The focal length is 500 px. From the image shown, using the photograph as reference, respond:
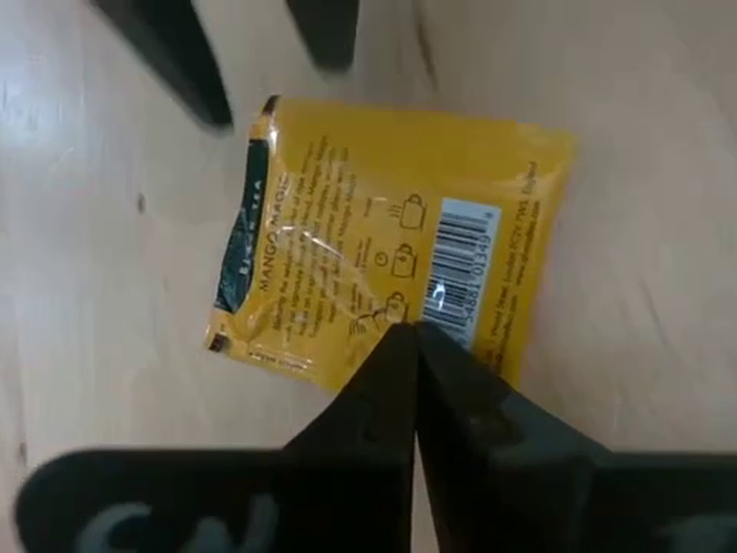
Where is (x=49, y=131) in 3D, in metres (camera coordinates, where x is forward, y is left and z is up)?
(0.138, 0.090, 0.041)

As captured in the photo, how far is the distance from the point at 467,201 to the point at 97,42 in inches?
4.60

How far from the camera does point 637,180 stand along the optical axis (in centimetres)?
9.5

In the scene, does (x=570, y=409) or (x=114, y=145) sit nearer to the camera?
(x=570, y=409)

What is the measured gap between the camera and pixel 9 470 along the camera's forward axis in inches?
4.85

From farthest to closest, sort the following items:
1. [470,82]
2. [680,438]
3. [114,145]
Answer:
1. [114,145]
2. [470,82]
3. [680,438]

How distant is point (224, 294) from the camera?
0.362 ft

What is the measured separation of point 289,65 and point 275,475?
0.11 meters

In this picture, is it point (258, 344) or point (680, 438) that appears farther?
point (258, 344)

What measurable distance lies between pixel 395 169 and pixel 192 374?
65 millimetres

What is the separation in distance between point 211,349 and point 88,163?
6.5cm

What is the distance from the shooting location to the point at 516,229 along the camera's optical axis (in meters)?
0.10

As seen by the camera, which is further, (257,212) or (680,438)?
(257,212)

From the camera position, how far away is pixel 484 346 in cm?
9.6

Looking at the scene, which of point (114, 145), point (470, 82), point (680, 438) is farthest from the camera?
point (114, 145)

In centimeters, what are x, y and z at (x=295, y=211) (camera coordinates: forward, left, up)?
(10.6, 1.6, 1.4)

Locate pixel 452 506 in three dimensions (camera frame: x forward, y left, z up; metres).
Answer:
(0.076, -0.013, -0.035)

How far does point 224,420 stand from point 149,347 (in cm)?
2.6

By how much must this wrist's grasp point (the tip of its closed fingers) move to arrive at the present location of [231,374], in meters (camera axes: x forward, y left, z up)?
(0.003, 0.041, -0.004)

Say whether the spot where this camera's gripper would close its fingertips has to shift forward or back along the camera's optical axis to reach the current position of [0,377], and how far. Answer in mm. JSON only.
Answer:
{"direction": "forward", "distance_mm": 20}

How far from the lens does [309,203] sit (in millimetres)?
106

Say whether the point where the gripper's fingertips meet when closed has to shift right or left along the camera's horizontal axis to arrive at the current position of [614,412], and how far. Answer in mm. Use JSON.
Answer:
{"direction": "right", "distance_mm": 35}

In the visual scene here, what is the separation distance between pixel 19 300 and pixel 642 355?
5.88 inches

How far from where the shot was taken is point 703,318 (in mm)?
89

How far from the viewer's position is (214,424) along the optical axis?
11.1cm

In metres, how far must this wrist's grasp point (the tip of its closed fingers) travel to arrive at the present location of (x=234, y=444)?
0.04

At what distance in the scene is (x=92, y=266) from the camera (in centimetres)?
12.7
